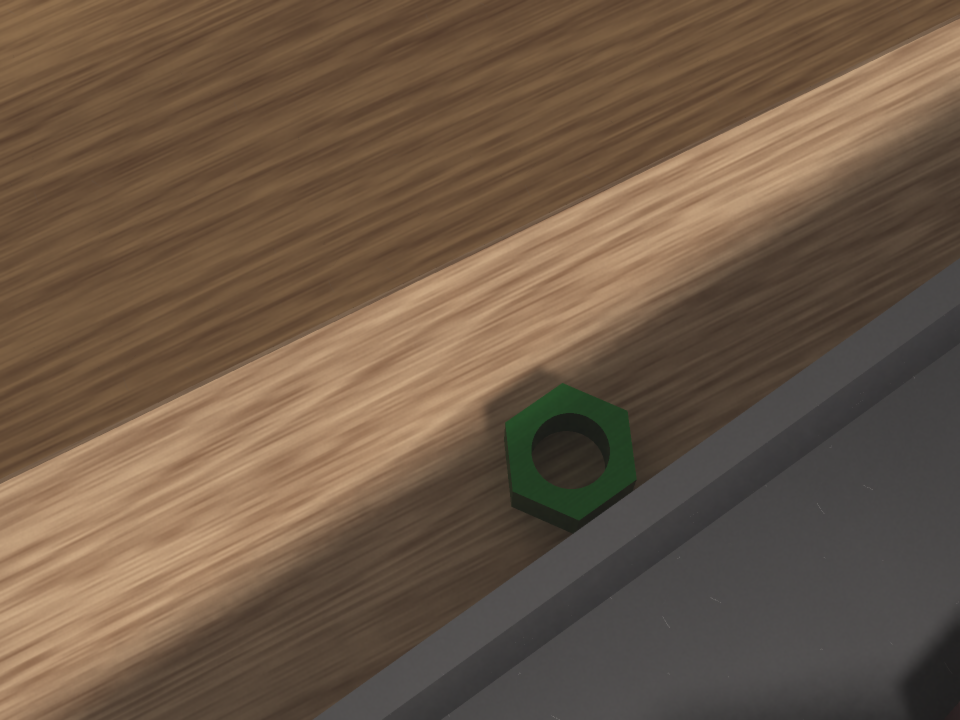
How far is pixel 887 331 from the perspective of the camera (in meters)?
0.384

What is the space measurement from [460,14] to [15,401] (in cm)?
47.4

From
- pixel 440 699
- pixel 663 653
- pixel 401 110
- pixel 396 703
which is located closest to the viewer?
pixel 396 703

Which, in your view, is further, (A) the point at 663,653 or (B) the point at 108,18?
(B) the point at 108,18

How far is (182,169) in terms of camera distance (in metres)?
1.340

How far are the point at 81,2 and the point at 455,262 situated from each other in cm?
100.8

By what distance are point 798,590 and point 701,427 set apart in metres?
0.051

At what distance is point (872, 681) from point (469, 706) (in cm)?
10.3

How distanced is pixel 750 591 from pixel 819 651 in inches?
0.91

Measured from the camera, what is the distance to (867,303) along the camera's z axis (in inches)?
18.35

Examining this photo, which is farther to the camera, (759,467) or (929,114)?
(929,114)

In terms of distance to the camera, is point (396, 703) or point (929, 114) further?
point (929, 114)

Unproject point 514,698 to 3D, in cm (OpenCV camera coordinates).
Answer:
(0.9, 8.6, 42.8)

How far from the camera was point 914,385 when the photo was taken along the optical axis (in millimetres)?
455

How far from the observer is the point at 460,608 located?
43.9cm

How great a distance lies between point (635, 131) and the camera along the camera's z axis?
1.352m

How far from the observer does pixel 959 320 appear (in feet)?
1.358

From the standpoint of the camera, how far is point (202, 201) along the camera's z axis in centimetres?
133.1

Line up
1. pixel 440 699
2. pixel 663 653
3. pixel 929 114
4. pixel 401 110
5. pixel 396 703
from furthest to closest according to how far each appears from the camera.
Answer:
1. pixel 401 110
2. pixel 929 114
3. pixel 663 653
4. pixel 440 699
5. pixel 396 703

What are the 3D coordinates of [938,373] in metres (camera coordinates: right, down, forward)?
(0.124, 0.004, 0.456)

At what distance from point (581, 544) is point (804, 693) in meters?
0.097

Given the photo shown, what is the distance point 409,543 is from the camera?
44.4cm

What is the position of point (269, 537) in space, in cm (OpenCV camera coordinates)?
(-5.6, 4.7, 44.4)
